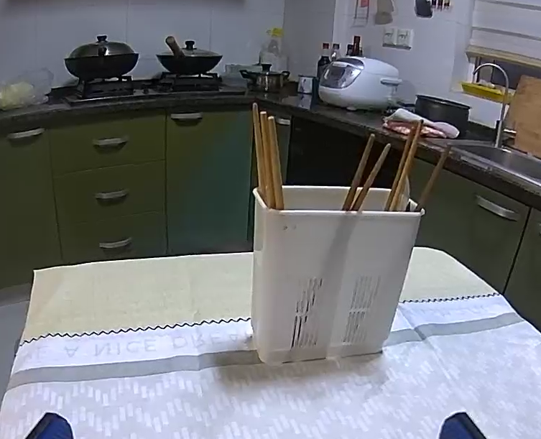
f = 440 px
### What is the direct line distance between the point at column 442, row 248 and the point at column 515, row 196? In centimetres, please. Spell it out.
Twenty-eight centimetres.

### Could you figure out which of the point at column 515, row 196 and the point at column 350, row 37 is farther away?
The point at column 350, row 37.

### The point at column 162, row 157 is it farther from camera than the point at column 128, row 291? Write 1 for yes and 0 for no.
1

### Verify: the point at column 442, row 248 has smaller depth from the camera than the point at column 51, row 407. Write 1 for yes and 0 for no.
0

